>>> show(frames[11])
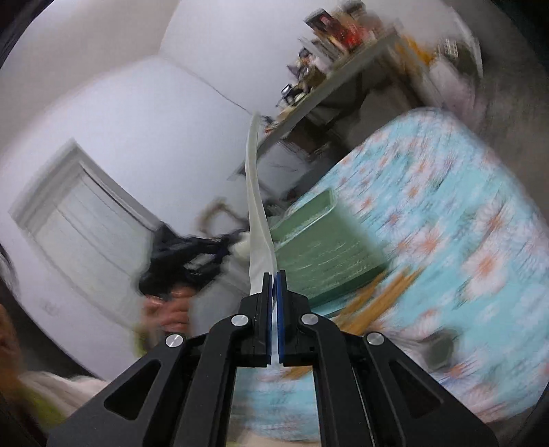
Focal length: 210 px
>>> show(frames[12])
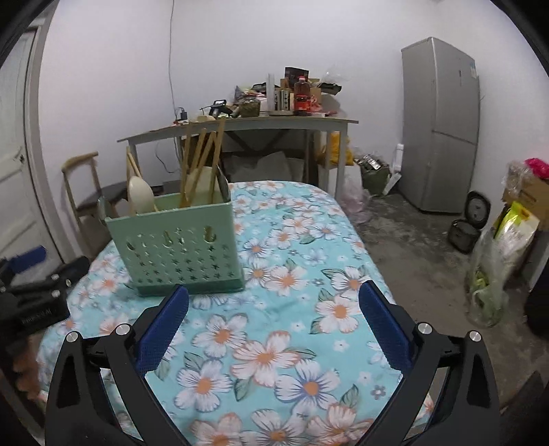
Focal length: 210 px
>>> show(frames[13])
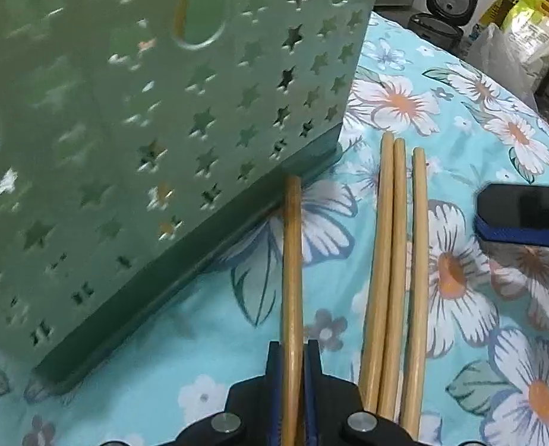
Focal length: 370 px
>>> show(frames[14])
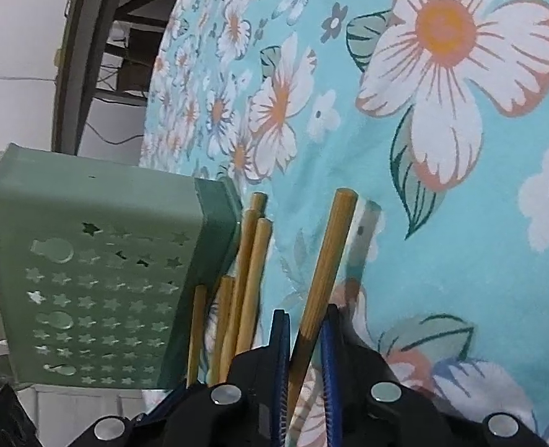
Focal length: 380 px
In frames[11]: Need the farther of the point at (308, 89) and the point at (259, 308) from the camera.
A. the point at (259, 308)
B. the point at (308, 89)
B. the point at (308, 89)
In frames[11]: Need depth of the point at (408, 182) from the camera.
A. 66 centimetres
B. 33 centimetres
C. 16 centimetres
B. 33 centimetres
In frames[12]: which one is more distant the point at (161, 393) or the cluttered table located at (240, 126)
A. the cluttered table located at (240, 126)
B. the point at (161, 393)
A. the cluttered table located at (240, 126)
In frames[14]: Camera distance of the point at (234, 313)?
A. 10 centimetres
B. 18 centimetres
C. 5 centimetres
B. 18 centimetres
